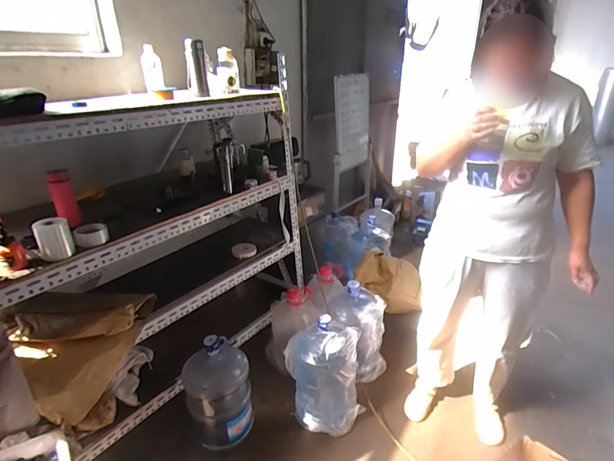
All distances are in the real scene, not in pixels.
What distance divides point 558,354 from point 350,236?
133.0 cm

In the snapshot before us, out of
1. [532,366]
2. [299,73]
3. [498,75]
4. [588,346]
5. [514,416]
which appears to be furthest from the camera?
[299,73]

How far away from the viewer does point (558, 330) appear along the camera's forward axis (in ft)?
7.281

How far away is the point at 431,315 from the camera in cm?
151.7

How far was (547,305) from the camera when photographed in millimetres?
2405

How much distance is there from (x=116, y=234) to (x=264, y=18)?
149.1cm

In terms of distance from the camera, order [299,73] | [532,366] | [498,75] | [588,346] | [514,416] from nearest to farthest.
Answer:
[498,75] → [514,416] → [532,366] → [588,346] → [299,73]

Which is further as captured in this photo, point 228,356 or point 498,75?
point 228,356

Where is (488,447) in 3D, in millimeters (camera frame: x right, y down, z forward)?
(744, 888, 1540)

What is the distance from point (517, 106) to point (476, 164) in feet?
0.654

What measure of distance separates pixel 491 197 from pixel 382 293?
122.5cm

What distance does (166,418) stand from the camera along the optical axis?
146.7 centimetres

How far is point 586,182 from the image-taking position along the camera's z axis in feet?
3.848

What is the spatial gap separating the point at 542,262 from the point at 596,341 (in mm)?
1417

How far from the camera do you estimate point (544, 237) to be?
1194mm

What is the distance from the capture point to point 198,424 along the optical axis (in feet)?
4.937

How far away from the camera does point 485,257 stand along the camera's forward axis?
4.024 feet

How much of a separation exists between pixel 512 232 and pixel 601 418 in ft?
3.858

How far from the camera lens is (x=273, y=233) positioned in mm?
2076

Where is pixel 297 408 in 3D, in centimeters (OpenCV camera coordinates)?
(-4.3, 79.5, 167.5)

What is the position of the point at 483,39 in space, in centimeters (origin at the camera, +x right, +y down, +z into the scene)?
(48.4, -52.5, 103.1)

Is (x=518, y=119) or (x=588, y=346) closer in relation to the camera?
(x=518, y=119)

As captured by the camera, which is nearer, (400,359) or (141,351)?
(141,351)
